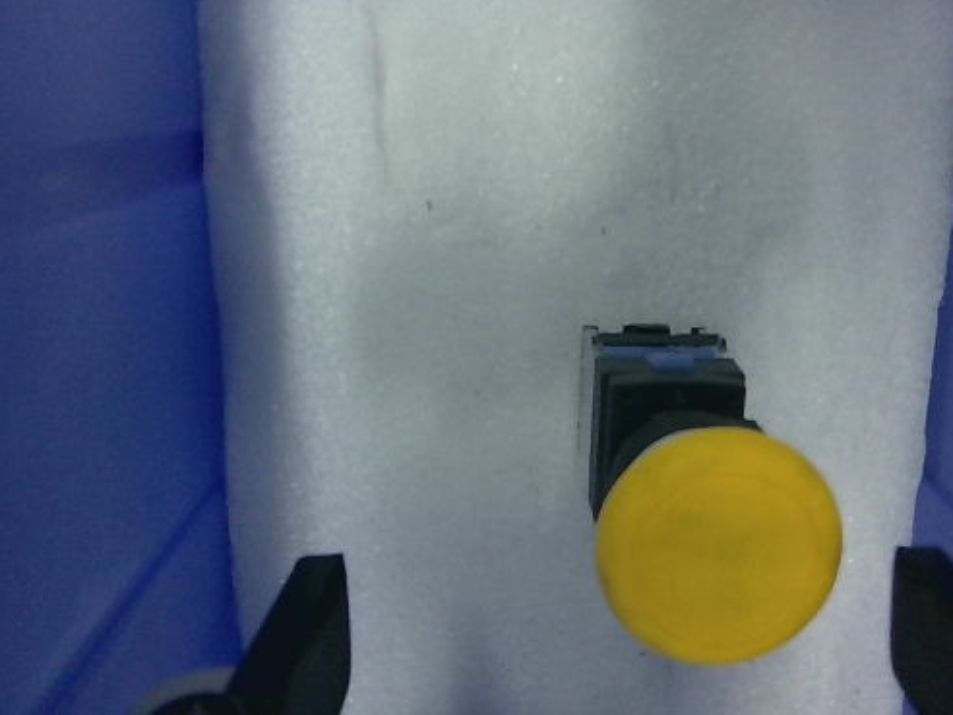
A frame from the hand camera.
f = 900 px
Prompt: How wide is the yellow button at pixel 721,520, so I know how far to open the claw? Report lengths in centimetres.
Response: 3.7 cm

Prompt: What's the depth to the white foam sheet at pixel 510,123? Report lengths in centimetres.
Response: 20.2 cm

